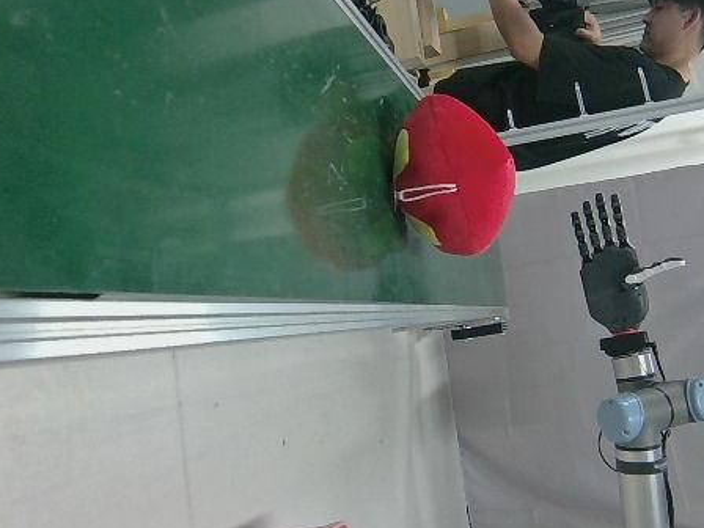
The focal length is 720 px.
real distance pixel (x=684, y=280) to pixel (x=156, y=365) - 1.362 m
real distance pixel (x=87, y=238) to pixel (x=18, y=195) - 0.031 m
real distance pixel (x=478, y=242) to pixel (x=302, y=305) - 0.323 m
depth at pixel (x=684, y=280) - 1.628 m
